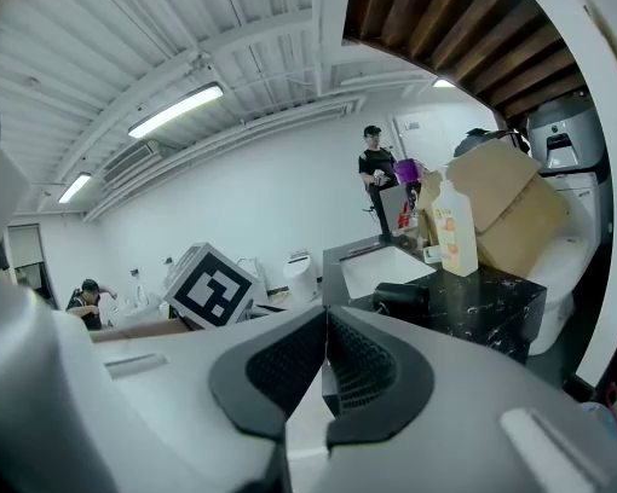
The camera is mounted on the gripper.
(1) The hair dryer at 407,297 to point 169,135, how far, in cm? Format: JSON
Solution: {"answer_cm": 356}
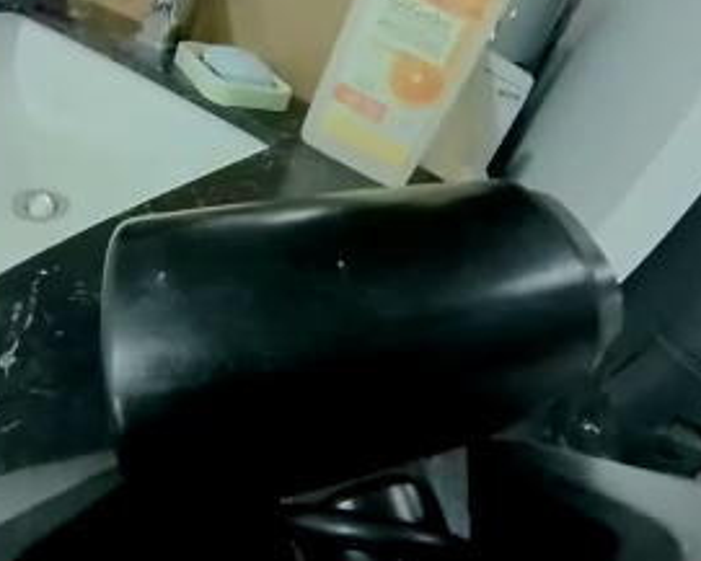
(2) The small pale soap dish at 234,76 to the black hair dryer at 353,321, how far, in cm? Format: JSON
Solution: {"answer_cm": 33}
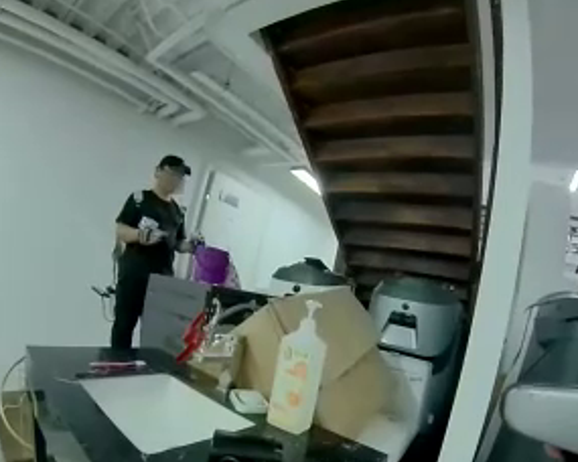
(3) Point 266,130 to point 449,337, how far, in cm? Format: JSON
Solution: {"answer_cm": 255}
